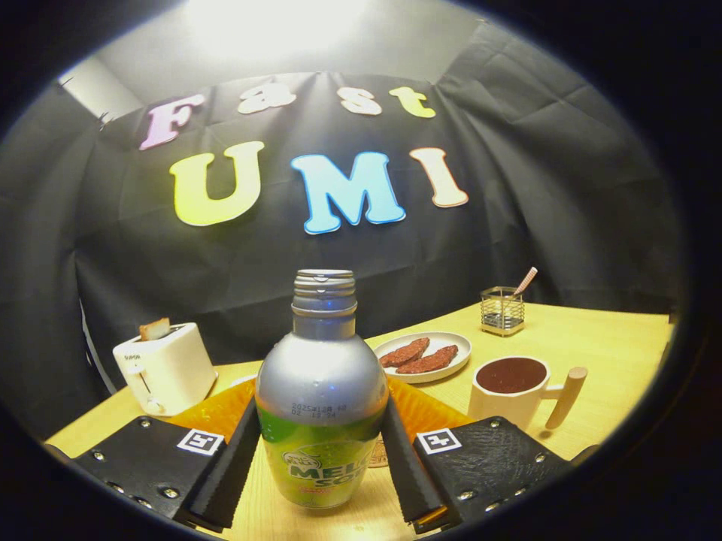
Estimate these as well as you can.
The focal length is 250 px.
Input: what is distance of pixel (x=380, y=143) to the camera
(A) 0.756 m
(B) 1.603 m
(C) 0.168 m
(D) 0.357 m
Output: (A) 0.756 m
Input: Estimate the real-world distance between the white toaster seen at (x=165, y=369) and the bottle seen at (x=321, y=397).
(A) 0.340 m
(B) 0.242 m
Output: (A) 0.340 m
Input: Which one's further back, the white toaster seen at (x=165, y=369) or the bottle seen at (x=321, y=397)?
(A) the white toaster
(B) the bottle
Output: (A) the white toaster
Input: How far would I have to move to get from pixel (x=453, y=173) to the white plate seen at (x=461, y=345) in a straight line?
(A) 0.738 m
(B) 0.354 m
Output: (A) 0.738 m
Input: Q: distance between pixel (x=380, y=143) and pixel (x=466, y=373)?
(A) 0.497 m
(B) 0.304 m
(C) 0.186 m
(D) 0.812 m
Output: (D) 0.812 m
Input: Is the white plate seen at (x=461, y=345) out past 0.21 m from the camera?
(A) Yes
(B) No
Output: (A) Yes
